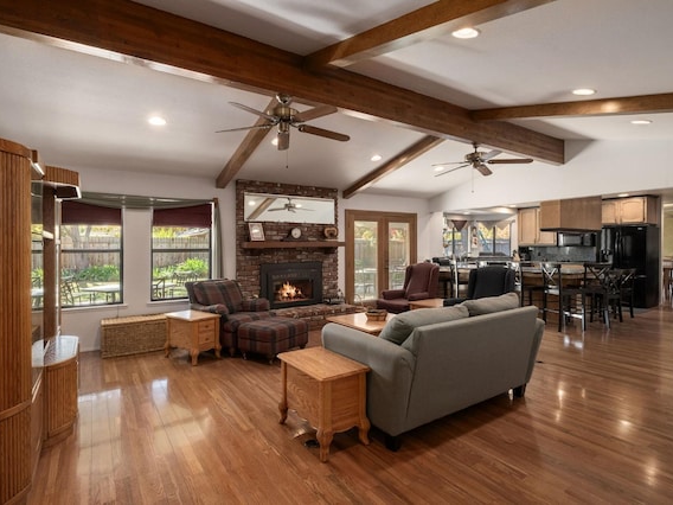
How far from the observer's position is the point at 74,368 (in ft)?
9.58

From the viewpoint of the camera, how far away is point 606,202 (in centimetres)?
806

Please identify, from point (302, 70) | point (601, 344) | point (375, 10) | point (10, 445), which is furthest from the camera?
point (601, 344)

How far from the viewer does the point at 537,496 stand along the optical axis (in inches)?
83.1

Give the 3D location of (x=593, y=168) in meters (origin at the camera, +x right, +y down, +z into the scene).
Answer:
(3.91, -1.27, 5.93)

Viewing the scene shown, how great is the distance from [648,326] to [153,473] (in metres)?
7.21

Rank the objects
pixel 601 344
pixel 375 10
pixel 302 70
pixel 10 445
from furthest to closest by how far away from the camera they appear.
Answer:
pixel 601 344, pixel 302 70, pixel 375 10, pixel 10 445

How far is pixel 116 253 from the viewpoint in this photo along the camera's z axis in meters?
5.52

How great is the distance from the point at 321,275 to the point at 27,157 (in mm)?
5519

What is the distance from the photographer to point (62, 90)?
3.41 meters

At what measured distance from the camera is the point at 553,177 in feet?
21.2

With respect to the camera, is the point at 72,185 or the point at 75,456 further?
the point at 72,185

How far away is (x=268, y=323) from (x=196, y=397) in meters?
1.41

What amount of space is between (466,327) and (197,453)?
2.02 m

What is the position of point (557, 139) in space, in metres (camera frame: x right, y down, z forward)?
(3.42, -1.75, 6.02)

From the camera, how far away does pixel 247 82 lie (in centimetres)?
280

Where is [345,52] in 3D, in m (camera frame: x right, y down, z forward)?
(0.06, -1.37, 2.67)

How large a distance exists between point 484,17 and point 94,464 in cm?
350

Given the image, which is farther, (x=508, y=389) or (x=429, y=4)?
(x=508, y=389)

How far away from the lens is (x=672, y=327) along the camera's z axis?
609cm

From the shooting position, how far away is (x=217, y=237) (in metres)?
6.09

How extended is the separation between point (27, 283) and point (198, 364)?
2.80 m

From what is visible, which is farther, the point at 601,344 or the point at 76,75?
the point at 601,344
